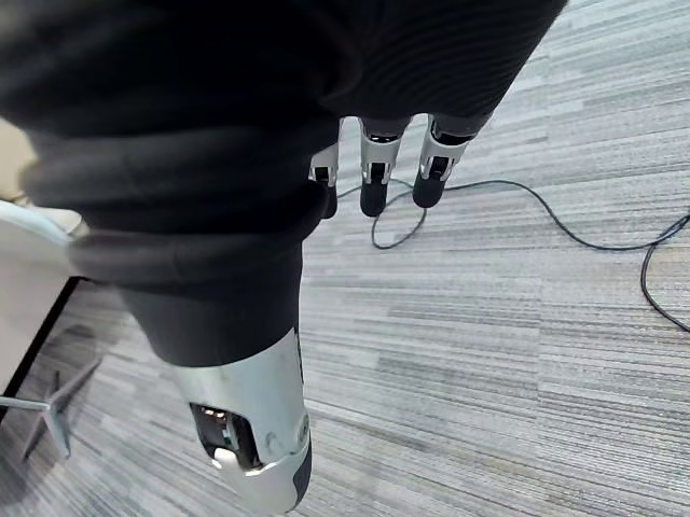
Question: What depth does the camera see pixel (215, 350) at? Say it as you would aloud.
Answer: Six centimetres.

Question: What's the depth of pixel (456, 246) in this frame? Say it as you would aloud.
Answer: Seventy centimetres.

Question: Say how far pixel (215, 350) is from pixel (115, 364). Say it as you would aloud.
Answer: One hundred forty-five centimetres.

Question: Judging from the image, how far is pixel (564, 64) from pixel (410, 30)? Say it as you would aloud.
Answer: One hundred centimetres.

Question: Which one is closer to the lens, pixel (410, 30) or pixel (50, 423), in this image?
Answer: Pixel (410, 30).

